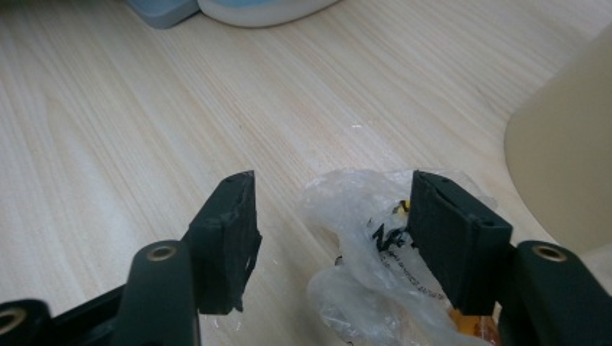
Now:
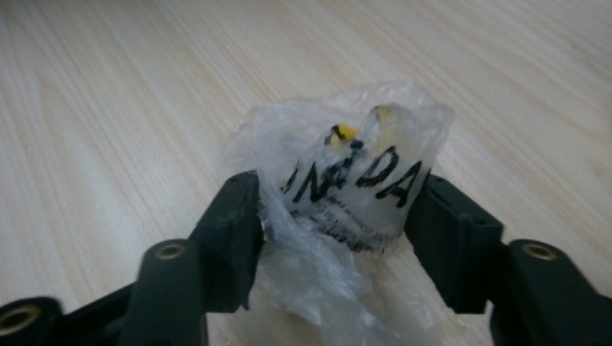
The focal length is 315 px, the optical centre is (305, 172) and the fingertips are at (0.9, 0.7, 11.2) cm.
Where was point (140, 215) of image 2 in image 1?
[131, 209]
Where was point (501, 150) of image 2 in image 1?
[420, 166]
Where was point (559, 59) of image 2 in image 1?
[467, 100]
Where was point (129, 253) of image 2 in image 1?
[125, 244]
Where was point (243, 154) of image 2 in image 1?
[218, 163]
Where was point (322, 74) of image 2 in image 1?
[285, 102]
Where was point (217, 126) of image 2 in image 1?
[198, 140]
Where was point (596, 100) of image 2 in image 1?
[492, 131]
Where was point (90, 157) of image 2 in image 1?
[89, 161]
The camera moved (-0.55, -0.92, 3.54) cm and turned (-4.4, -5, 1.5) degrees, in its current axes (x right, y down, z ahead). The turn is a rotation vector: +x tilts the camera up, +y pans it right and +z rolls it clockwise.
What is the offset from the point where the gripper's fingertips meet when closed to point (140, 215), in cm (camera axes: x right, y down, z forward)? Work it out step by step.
Match in image 1: (131, 209)
Lens distortion: small
With the camera's turn undone = (131, 209) rotated by (4.4, 5, -1.5) degrees = (167, 188)
Disparity in x = 167 − 140 = 27 px
Pixels from centre = 167 − 305 = -138 px
Depth = (focal length × move right − pixels from centre × move ahead) / disparity = (315 × (-0.55) − (-138) × 3.54) / 27 = (-173.25 − (-488.52)) / 27 = 315.27 / 27 = 11.7 cm
Right of the camera = (x − centre x) × depth / focal length = (140 − 305) × 11.7 / 315 = -6.1 cm
Down from the camera = (y − centre y) × depth / focal length = (215 − 172) × 11.7 / 315 = 1.6 cm
Offset = (right, down, depth) − fingertips = (-6.1, 1.6, 11.7) − (0.9, 0.7, 11.2) = (-7.0, 0.9, 0.5) cm
Between the fingers? no
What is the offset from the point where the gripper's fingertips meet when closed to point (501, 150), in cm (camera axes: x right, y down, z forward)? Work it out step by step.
Match in image 1: (420, 166)
Lens distortion: small
With the camera's turn undone = (420, 166) rotated by (4.4, 5, -1.5) degrees = (452, 138)
Disparity in x = 452 − 501 = -49 px
Pixels from centre = 452 − 305 = 147 px
Depth = (focal length × move right − pixels from centre × move ahead) / disparity = (315 × (-0.55) − 147 × 3.54) / (-49) = (-173.25 − 520.38) / (-49) = -693.63 / (-49) = 14.2 cm
Right of the camera = (x − centre x) × depth / focal length = (501 − 305) × 14.2 / 315 = 8.8 cm
Down from the camera = (y − centre y) × depth / focal length = (150 − 172) × 14.2 / 315 = -1.0 cm
Offset = (right, down, depth) − fingertips = (8.8, -1.0, 14.2) − (0.9, 0.7, 11.2) = (7.9, -1.7, 3.0) cm
Between the fingers? no
